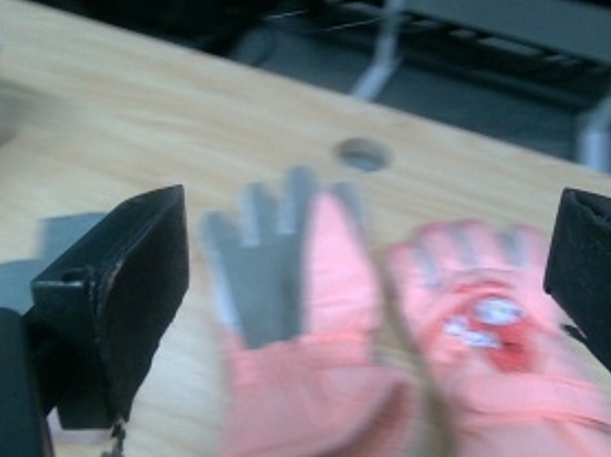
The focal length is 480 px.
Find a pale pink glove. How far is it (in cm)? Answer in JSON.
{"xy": [528, 409], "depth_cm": 22.5}
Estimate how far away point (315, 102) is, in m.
0.49
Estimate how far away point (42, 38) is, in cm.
52.9
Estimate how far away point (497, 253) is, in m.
0.31
